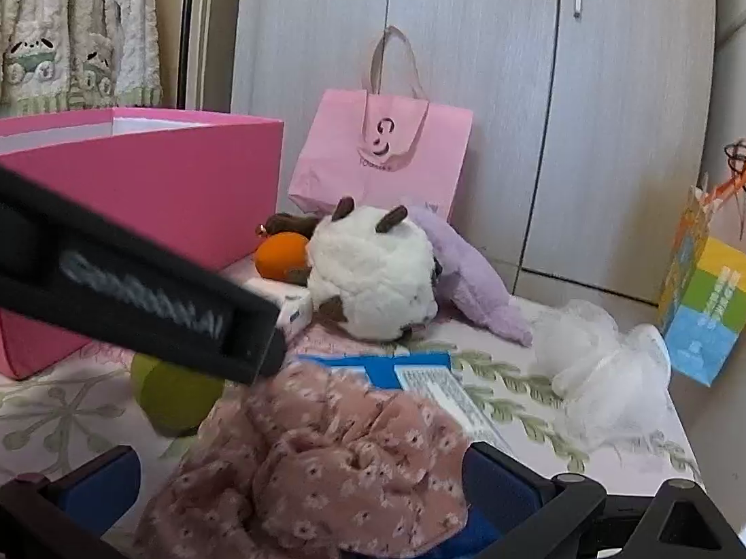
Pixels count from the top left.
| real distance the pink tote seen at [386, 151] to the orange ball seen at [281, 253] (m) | 0.664 |
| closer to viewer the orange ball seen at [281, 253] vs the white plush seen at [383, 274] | white plush |
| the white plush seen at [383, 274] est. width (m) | 0.073 |
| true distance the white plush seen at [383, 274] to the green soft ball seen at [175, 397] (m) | 0.134 |
